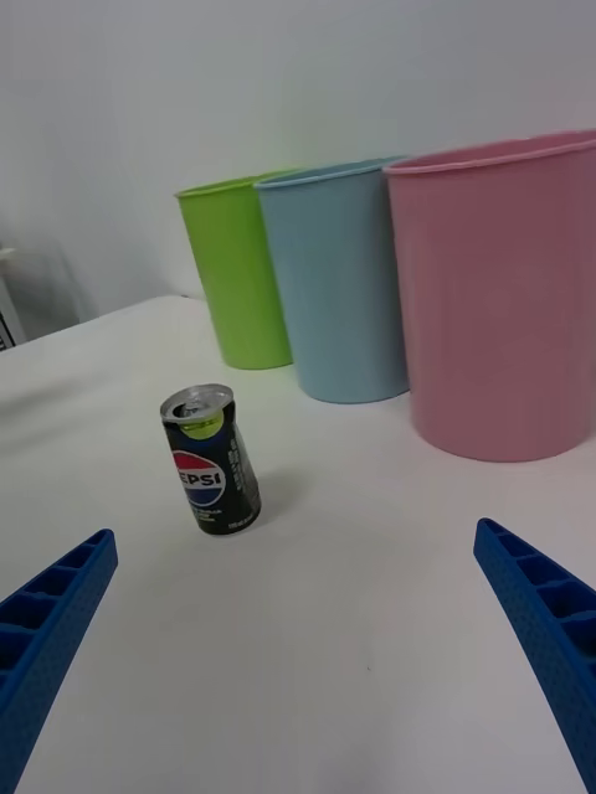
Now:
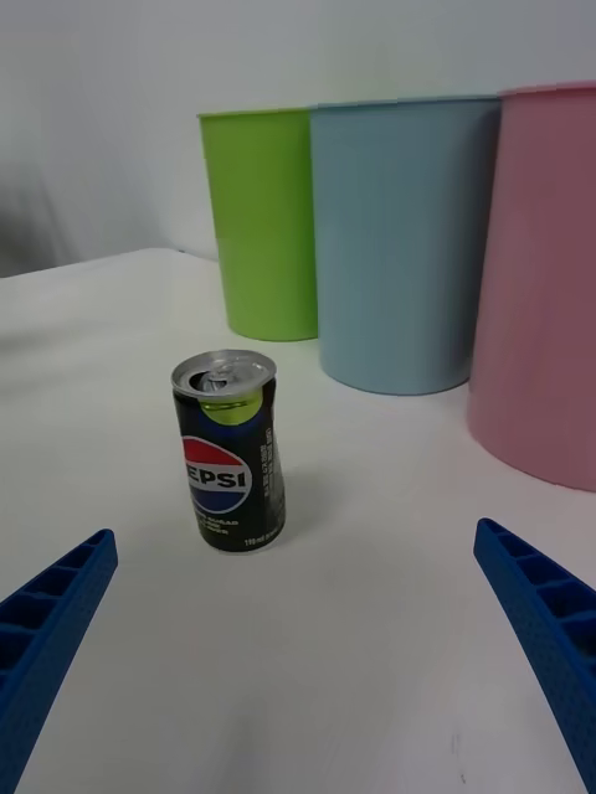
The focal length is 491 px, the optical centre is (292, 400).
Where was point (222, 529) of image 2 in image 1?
[210, 517]
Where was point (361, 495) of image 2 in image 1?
[321, 485]
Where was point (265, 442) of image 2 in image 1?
[230, 448]
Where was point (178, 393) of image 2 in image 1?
[165, 422]
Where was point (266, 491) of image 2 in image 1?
[238, 486]
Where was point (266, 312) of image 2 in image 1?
[251, 346]
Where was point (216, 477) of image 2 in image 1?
[199, 478]
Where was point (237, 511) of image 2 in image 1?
[219, 503]
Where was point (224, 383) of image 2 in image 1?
[196, 410]
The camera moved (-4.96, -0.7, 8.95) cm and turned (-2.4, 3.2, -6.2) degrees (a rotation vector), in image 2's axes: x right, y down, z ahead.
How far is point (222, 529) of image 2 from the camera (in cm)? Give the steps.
Match in image 1: (210, 517)
Lens distortion: small
Corrected for the turn = (210, 517) rotated by (2.4, -3.2, 6.2) degrees = (171, 486)
Disparity in x = 171 - 222 = -51 px
Pixels from centre = 171 - 292 = -121 px
Depth = (focal length * move right - pixels from centre * move ahead) / disparity = (491 * (-4.96) - (-121) * 8.95) / (-51) = (-2435.36 - (-1082.95)) / (-51) = -1352.41 / (-51) = 26.5 cm
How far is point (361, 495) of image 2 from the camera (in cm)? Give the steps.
Match in image 1: (321, 485)
Lens distortion: small
Corrected for the turn = (321, 485) rotated by (2.4, -3.2, 6.2) degrees = (285, 465)
Disparity in x = 285 - 361 = -76 px
Pixels from centre = 285 - 292 = -7 px
Depth = (focal length * move right - pixels from centre * move ahead) / disparity = (491 * (-4.96) - (-7) * 8.95) / (-76) = (-2435.36 - (-62.65)) / (-76) = -2372.71 / (-76) = 31.2 cm
